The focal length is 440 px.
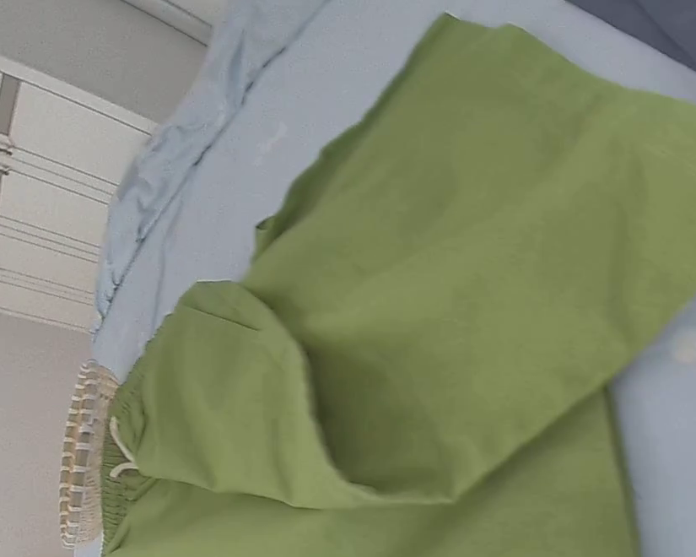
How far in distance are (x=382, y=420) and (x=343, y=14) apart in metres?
0.469

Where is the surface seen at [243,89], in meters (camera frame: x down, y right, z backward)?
(-0.275, -0.159, -0.658)

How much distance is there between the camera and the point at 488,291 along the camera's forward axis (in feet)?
0.519

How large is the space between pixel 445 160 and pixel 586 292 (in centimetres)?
11.8

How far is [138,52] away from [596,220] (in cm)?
172.4

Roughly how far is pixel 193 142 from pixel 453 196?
67.5 centimetres

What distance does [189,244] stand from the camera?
609 millimetres

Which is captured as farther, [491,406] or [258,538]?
[258,538]

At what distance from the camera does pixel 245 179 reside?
0.504m

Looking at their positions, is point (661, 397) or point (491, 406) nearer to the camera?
point (661, 397)

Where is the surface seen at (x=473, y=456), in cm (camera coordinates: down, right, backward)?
(6.1, 4.2, -13.8)

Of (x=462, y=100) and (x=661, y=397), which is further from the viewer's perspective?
(x=462, y=100)

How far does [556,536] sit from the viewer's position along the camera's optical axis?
0.346 feet

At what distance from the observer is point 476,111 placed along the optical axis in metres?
0.211

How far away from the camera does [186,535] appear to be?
266 mm

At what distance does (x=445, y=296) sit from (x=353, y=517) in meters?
0.106

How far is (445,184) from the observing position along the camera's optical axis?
0.693ft

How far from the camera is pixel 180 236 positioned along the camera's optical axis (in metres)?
0.674

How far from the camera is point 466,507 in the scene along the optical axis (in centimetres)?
13.8

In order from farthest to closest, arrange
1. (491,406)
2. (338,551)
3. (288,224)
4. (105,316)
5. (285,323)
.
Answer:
(105,316) > (288,224) > (285,323) > (338,551) > (491,406)

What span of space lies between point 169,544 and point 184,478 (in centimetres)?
5.4

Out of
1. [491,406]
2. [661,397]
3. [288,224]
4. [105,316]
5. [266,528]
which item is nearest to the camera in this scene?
[661,397]

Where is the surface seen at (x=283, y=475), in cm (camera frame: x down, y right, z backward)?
(9.6, -3.6, -20.9)
